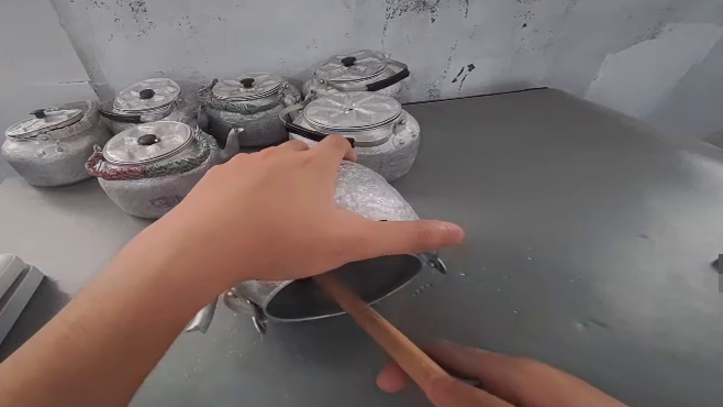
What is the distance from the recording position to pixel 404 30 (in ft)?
1.70

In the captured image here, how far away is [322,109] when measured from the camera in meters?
0.37

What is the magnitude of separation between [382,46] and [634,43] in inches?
16.39

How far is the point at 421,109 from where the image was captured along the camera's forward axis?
0.57 m

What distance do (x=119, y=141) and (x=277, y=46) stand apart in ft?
1.03

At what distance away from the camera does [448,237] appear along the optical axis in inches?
8.13

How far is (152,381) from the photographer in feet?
0.83

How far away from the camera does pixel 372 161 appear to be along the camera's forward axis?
36.6cm

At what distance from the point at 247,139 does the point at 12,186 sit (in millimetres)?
353

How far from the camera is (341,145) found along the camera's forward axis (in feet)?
0.75

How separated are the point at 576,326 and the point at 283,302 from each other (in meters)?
0.20

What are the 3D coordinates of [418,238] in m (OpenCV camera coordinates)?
(0.025, 0.021, 0.192)

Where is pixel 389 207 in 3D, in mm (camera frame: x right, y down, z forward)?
(15, 2, 230)

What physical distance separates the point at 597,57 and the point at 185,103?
69.1cm

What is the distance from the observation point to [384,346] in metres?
0.25

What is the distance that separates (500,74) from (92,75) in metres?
0.69

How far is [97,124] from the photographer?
387 millimetres

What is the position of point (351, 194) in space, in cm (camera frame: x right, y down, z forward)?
(-0.6, -0.8, 22.1)
